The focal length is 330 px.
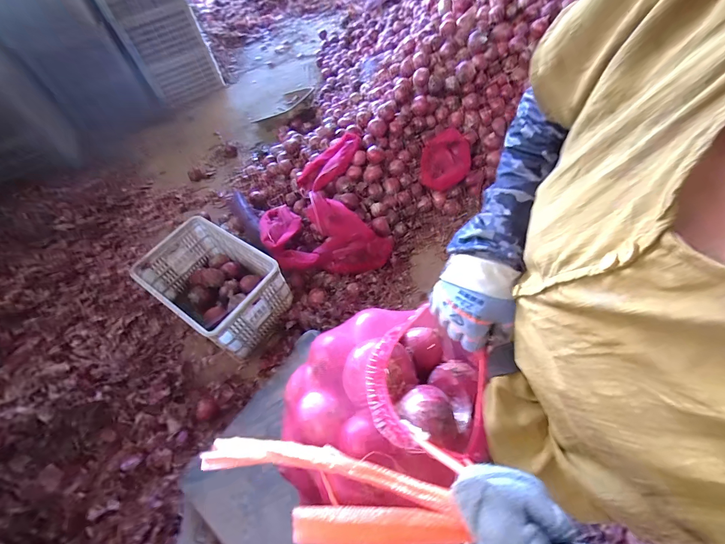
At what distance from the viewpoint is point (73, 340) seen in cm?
142.5

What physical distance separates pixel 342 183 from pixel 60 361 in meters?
1.392

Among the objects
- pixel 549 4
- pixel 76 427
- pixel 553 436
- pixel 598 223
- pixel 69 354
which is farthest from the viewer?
pixel 549 4

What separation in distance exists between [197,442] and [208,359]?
1.092 feet

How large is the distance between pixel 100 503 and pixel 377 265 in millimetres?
1315

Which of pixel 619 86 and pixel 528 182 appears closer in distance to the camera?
pixel 619 86

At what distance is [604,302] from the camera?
19.4 cm

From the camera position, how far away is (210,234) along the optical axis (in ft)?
5.212

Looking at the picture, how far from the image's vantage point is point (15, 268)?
70.00 inches

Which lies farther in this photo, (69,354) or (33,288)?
(33,288)

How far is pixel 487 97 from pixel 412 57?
44.2 centimetres

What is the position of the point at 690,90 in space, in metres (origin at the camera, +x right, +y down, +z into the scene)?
(0.165, -0.091, 0.166)

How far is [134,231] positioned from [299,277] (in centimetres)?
121.1

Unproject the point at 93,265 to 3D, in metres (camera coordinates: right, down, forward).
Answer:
(-1.440, -0.034, 1.781)

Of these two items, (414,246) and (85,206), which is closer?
(414,246)

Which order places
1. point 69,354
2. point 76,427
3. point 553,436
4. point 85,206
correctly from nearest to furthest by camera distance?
1. point 553,436
2. point 76,427
3. point 69,354
4. point 85,206

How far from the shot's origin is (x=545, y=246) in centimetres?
26.5

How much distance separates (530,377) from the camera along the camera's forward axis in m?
0.319

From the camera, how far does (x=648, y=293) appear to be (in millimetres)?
173

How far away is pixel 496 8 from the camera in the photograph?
1.666 meters

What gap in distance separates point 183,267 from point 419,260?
3.683 feet

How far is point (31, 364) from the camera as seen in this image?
147.9cm

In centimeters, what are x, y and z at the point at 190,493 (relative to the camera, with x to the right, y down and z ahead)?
(-50.3, 64.6, 97.2)
